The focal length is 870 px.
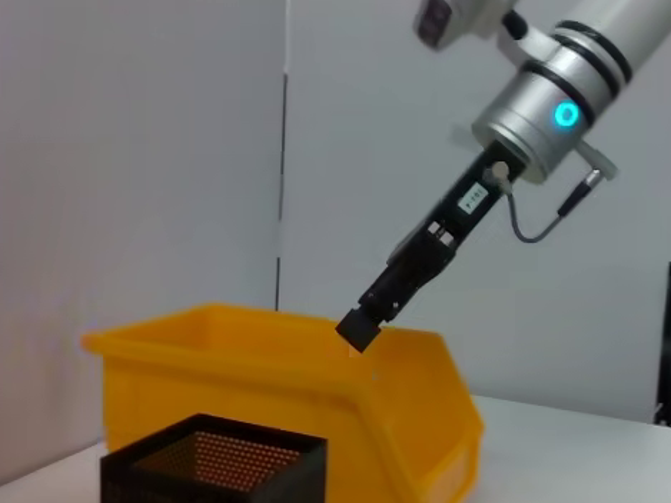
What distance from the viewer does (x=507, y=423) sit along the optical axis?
2.568 ft

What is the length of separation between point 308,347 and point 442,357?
0.097m

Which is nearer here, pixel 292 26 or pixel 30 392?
pixel 30 392

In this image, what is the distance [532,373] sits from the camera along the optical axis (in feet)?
2.866

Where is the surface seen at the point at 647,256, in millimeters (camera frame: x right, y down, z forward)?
(297, 5, 825)

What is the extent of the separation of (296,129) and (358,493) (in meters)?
0.543

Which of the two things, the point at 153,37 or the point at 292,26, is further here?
the point at 292,26

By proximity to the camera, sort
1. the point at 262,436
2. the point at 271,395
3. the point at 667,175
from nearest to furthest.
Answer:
1. the point at 262,436
2. the point at 271,395
3. the point at 667,175

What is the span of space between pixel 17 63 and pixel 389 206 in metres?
0.431

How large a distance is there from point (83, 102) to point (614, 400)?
560mm

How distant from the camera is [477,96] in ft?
2.852

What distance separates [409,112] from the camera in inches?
35.26

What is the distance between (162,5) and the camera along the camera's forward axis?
28.20 inches

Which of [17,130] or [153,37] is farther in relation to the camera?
[153,37]

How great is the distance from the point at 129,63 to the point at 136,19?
1.40 inches

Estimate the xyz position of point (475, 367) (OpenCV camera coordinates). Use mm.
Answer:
(145, 121, 894)

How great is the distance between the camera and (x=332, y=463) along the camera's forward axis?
1.556 ft

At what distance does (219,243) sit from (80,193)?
0.208 m

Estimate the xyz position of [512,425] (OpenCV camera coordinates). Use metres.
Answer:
(0.160, 0.157, 0.779)

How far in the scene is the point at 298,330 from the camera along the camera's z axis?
615 mm

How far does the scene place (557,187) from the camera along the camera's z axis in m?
0.849

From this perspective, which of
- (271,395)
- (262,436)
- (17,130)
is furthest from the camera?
(17,130)

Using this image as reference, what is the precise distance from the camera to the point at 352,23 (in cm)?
90.8
